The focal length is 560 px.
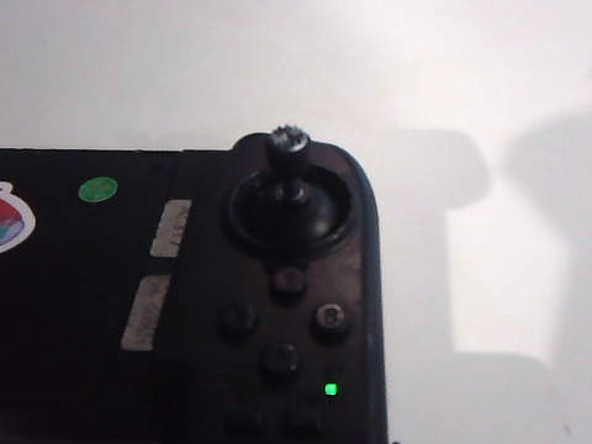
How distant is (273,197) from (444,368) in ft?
0.220

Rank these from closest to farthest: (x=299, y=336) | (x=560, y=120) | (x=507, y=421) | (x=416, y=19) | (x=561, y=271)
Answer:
(x=299, y=336) → (x=507, y=421) → (x=561, y=271) → (x=560, y=120) → (x=416, y=19)

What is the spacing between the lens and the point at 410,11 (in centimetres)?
24.6

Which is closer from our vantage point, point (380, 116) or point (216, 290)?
point (216, 290)

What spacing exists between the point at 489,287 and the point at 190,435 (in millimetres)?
100

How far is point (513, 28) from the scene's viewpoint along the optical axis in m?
0.236

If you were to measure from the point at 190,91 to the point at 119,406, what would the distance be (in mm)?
138

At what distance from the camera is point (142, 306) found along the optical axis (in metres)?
0.129

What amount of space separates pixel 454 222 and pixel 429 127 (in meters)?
0.043

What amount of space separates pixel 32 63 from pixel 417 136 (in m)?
0.157

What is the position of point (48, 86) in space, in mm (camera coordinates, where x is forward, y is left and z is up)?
(226, 96, 53)

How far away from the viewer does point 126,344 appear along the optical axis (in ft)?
0.404

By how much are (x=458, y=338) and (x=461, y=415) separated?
2.1 cm

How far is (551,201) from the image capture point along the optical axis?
0.591 ft

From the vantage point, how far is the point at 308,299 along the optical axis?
114 mm

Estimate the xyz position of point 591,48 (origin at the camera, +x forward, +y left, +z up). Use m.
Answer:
(0.225, -0.120, 0.070)

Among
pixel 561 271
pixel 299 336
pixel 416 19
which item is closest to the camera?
pixel 299 336

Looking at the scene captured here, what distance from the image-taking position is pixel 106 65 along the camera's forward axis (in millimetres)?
232

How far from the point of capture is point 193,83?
0.735 feet

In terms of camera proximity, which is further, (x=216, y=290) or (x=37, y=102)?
(x=37, y=102)

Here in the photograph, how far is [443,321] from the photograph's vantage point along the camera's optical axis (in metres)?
0.157

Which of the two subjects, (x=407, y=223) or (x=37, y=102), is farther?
(x=37, y=102)

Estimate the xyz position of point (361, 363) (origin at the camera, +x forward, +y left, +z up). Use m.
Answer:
(0.104, -0.012, -0.026)
